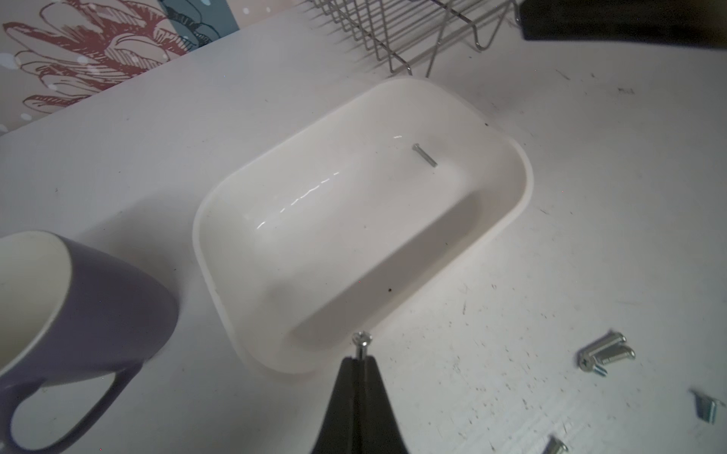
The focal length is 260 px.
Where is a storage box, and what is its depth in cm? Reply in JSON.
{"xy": [523, 184], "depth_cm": 18.8}
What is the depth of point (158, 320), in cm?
20.2
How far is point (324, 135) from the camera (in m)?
0.24
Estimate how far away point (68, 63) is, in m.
0.35
